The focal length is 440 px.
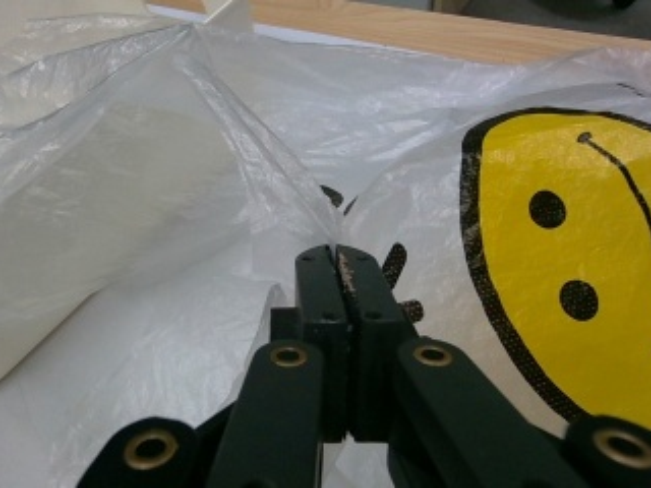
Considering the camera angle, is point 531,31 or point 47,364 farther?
point 531,31

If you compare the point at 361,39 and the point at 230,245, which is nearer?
the point at 230,245

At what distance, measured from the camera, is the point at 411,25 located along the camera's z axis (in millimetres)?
400

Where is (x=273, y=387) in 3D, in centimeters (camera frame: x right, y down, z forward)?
(-0.7, 2.0, 6.1)

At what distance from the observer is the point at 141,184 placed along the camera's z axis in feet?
0.659

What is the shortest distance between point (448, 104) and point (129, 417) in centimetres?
24.7

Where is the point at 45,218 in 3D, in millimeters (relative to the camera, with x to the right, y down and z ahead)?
(-114, -10, 170)

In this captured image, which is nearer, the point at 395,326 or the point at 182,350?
the point at 395,326

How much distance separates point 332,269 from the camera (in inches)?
3.80

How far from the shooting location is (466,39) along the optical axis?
0.376m

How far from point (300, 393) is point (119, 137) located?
0.153 metres

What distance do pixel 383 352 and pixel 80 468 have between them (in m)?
0.174

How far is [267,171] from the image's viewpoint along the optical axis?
141 millimetres

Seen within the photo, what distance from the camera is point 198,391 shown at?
19.7 centimetres

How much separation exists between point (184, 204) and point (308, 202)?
12.3 centimetres

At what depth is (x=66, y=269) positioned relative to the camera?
0.638ft

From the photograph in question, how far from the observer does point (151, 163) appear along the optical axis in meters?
0.197

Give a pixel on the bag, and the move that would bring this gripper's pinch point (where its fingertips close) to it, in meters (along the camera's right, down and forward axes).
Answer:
(62, 184), offset (-0.105, -0.030, 0.055)
